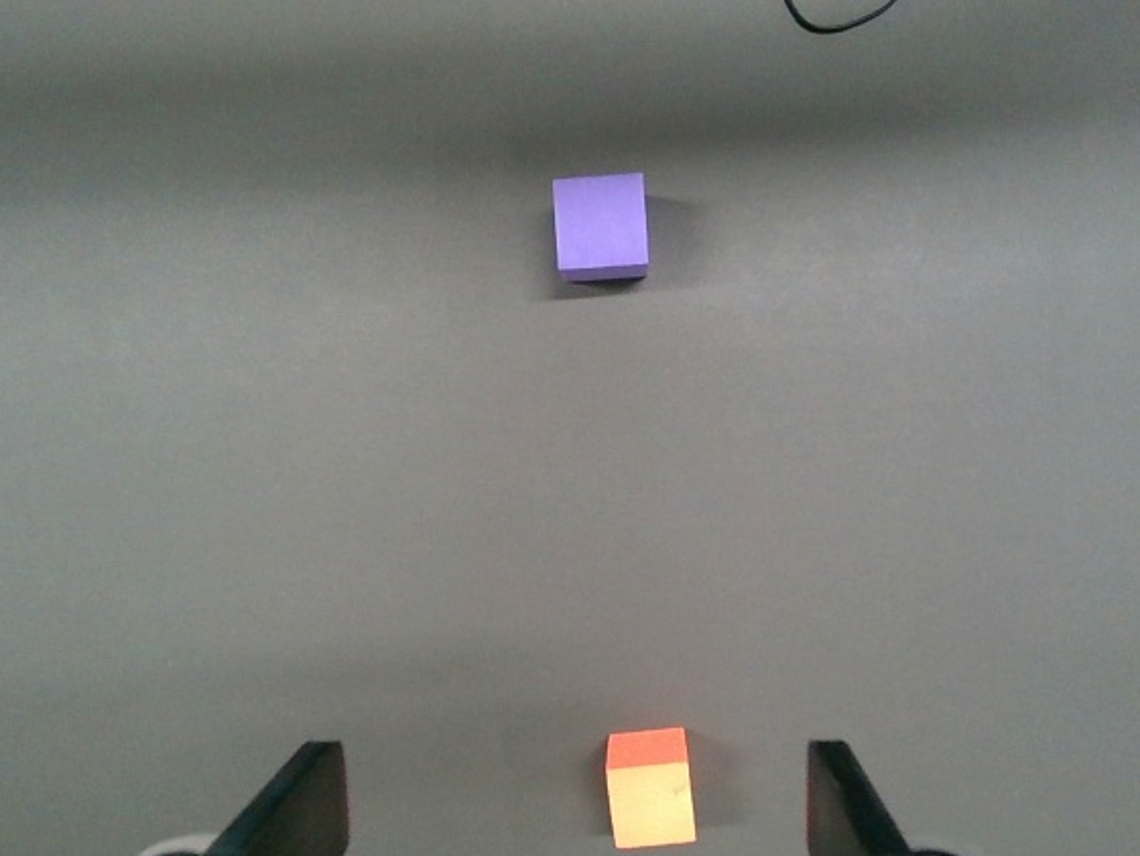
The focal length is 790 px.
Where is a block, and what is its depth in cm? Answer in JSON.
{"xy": [651, 791], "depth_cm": 57.2}
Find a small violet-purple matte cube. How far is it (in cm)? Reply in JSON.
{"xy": [600, 218], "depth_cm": 52.5}
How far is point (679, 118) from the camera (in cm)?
57.1
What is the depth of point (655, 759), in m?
0.581
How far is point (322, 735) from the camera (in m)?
0.637
